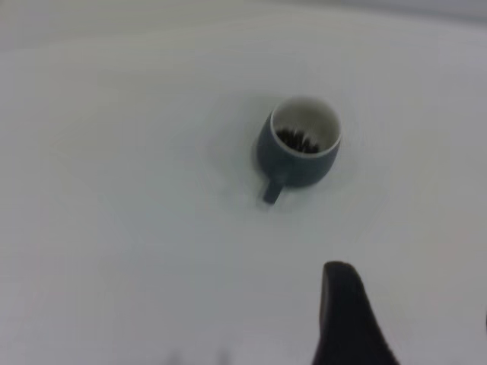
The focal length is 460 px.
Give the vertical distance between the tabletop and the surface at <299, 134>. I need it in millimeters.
Approx. 18 mm.

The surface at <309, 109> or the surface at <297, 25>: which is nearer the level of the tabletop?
The surface at <297, 25>.

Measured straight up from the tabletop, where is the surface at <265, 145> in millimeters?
Approx. 34 mm.

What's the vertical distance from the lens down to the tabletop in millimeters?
Approx. 472 mm.

